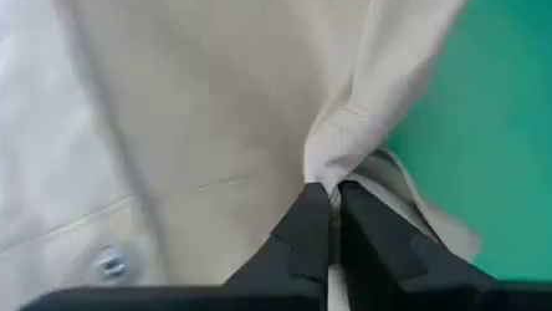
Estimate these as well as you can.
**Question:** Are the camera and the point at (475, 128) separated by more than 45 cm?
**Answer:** No

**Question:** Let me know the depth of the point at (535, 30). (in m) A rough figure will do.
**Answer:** 0.21 m

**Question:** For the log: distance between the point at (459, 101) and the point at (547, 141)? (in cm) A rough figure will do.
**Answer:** 5 cm

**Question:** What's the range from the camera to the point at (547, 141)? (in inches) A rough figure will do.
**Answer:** 8 in

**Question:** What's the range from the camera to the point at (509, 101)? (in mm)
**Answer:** 215 mm

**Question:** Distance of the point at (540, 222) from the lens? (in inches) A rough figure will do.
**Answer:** 9 in

